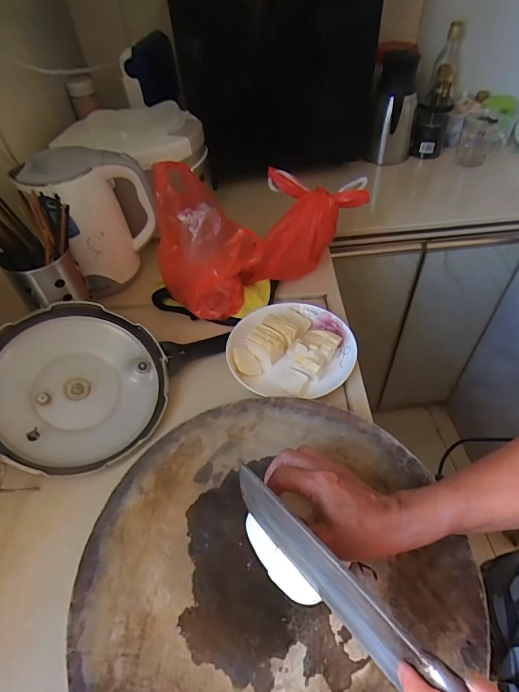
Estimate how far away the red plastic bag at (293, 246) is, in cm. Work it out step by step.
Edges: (155, 197), (370, 197)
Actual size ≈ 36.0 cm
Apparent size = 370 − 155 = 215 px
Focal length ≈ 390 px
Distance = focal length × actual size / apparent size = 390 × 36.0 / 215 = 65.3 cm
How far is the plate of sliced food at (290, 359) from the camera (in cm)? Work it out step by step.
Edges: (225, 350), (357, 350)
Actual size ≈ 21.0 cm
Apparent size = 357 − 225 = 132 px
Distance = focal length × actual size / apparent size = 390 × 21.0 / 132 = 62.0 cm
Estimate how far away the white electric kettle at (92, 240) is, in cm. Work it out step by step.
Edges: (36, 152), (129, 282)
Actual size ≈ 29.0 cm
Apparent size = √((129 − 36)² + (282 − 152)²) = 160 px
Distance = focal length × actual size / apparent size = 390 × 29.0 / 160 = 70.7 cm
